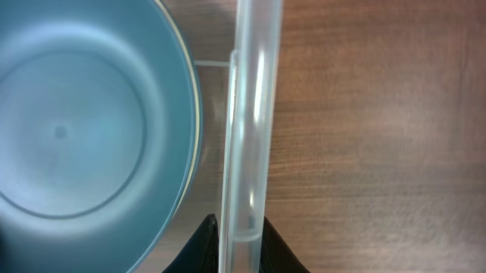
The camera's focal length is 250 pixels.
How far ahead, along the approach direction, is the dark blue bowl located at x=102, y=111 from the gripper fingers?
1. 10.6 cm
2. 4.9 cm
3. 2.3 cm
1
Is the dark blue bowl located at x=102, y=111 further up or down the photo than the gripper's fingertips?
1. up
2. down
1
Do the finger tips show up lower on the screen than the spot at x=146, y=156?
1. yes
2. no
1
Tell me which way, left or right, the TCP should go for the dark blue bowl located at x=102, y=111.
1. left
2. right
1
